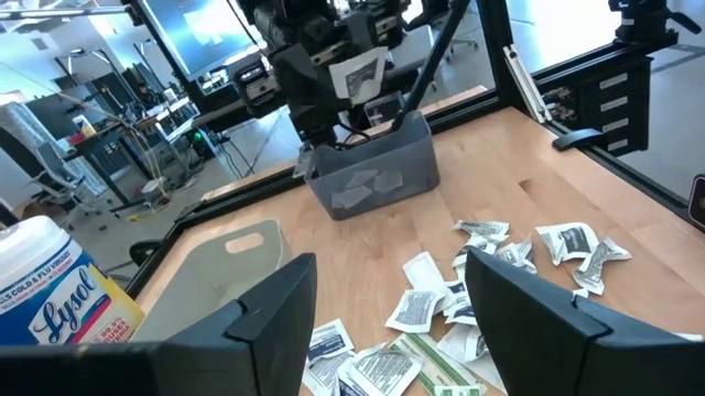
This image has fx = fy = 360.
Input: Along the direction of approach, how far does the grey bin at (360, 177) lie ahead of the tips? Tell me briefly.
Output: Approx. 394 millimeters.
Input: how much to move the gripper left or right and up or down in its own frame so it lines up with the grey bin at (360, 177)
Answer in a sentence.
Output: You'd move 4 millimeters left and 87 millimeters down.
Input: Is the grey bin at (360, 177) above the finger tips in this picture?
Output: Yes.
